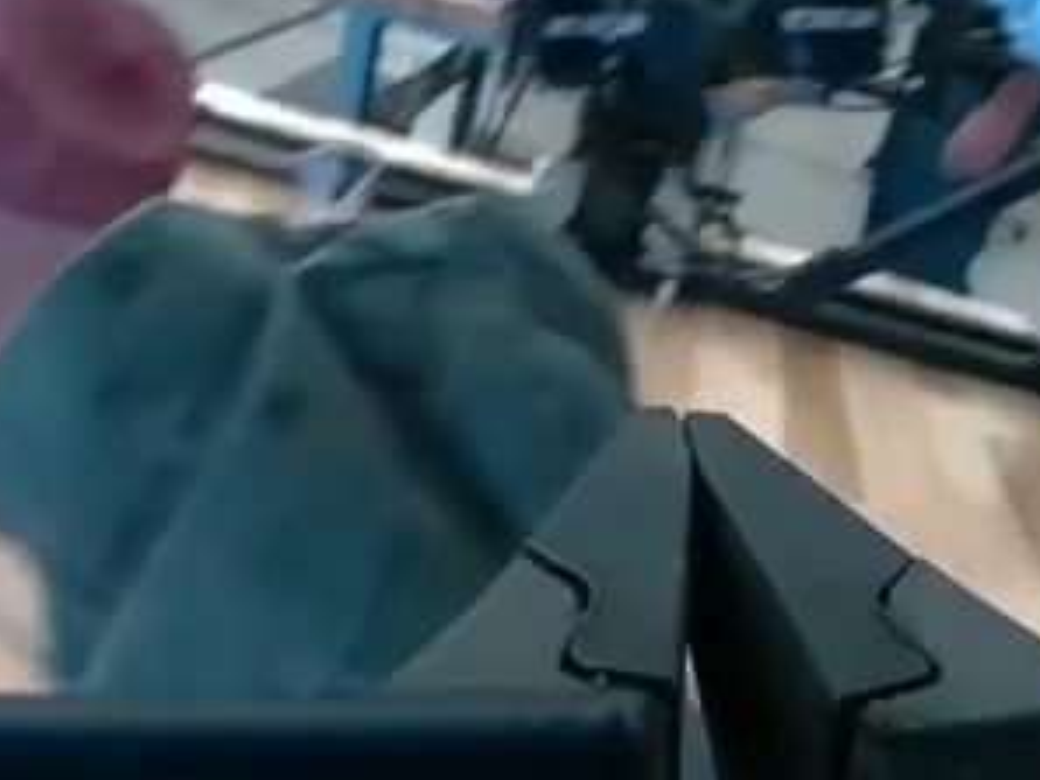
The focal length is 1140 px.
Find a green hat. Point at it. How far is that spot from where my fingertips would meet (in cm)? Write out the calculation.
Where the fingertips would meet: at (702, 473), depth ≈ 11.0 cm
Green hat: at (309, 442), depth ≈ 24.6 cm
Ahead = object depth − fingertip depth = 24.6 − 11.0 = 13.6 cm
Right of the fingertips ≈ -7.2 cm
Down from the fingertips ≈ 1.7 cm
Straight-line distance = √(ahead² + right² + down²) = √(13.6² + (-7.2)² + 1.7²) = 15.5 cm
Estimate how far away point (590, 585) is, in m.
0.07
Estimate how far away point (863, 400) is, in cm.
73.5
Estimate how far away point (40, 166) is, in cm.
50.6
